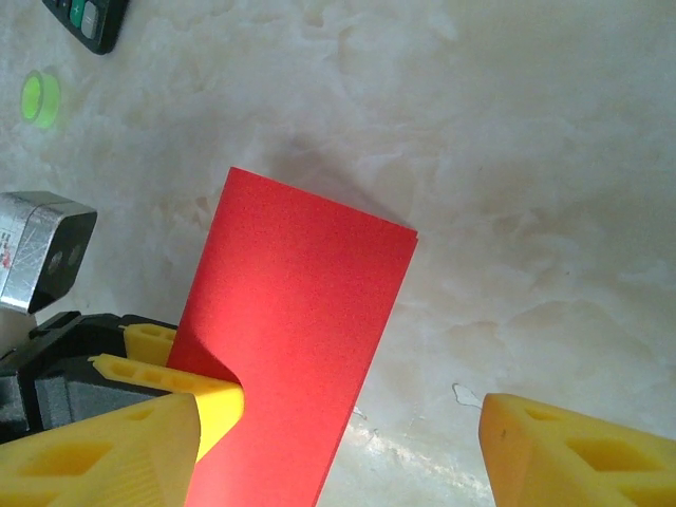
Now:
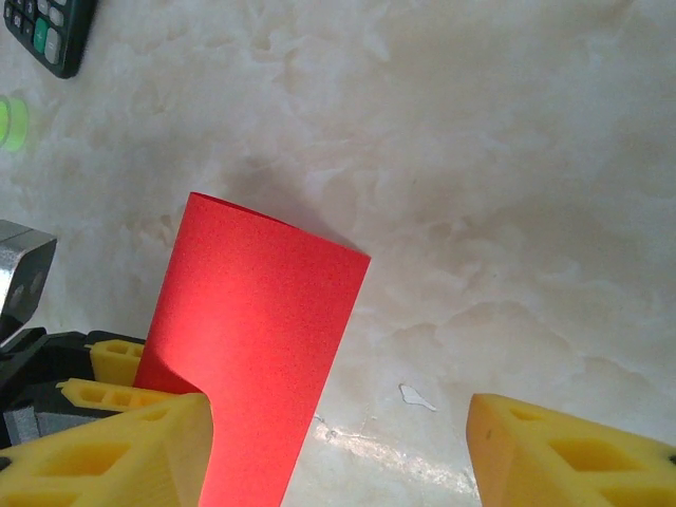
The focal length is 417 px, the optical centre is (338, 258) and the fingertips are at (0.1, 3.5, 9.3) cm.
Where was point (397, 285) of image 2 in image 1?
[455, 279]
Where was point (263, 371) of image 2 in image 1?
[299, 357]
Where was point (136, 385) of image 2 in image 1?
[168, 364]
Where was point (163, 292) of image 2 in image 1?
[198, 272]
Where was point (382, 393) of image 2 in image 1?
[434, 392]
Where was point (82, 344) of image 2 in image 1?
[116, 325]
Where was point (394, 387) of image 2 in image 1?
[447, 386]
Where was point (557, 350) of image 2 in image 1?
[636, 356]
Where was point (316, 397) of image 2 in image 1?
[356, 390]
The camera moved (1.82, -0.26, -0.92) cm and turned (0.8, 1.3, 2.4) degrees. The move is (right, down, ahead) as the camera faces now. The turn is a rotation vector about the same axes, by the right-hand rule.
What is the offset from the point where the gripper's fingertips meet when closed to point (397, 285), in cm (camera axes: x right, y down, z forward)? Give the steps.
Same point in image 1: (455, 279)
Lens distortion: small
Without the rotation = (455, 279) rotated by (-0.8, -1.3, -2.4) degrees = (446, 280)
Shift in x = 446 - 397 = 49 px
Pixels from centre = 446 - 338 = 108 px
Depth = (focal length * move right - pixels from centre * move ahead) / shift = (417 * 1.82 - 108 * (-0.92)) / 49 = (758.94 - (-99.36)) / 49 = 858.3 / 49 = 17.5 cm
Right of the camera = (x - centre x) * depth / focal length = (397 - 338) * 17.5 / 417 = 2.5 cm
Down from the camera = (y - centre y) * depth / focal length = (285 - 258) * 17.5 / 417 = 1.1 cm
Offset = (right, down, depth) - fingertips = (2.5, 1.1, 17.5) - (0.1, 3.5, 9.3) = (2.4, -2.4, 8.2) cm
Between the fingers? no
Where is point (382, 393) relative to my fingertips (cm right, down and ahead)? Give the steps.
Same point in image 1: (434, 392)
Lens distortion: small
Without the rotation = (434, 392) rotated by (-0.8, -1.3, -2.4) degrees = (430, 394)
Shift in x = 430 - 382 = 48 px
Pixels from centre = 430 - 338 = 92 px
Depth = (focal length * move right - pixels from centre * move ahead) / shift = (417 * 1.82 - 92 * (-0.92)) / 48 = (758.94 - (-84.64)) / 48 = 843.58 / 48 = 17.6 cm
Right of the camera = (x - centre x) * depth / focal length = (382 - 338) * 17.6 / 417 = 1.9 cm
Down from the camera = (y - centre y) * depth / focal length = (393 - 258) * 17.6 / 417 = 5.7 cm
Offset = (right, down, depth) - fingertips = (1.9, 5.7, 17.6) - (0.1, 3.5, 9.3) = (1.8, 2.2, 8.3) cm
Between the fingers? no
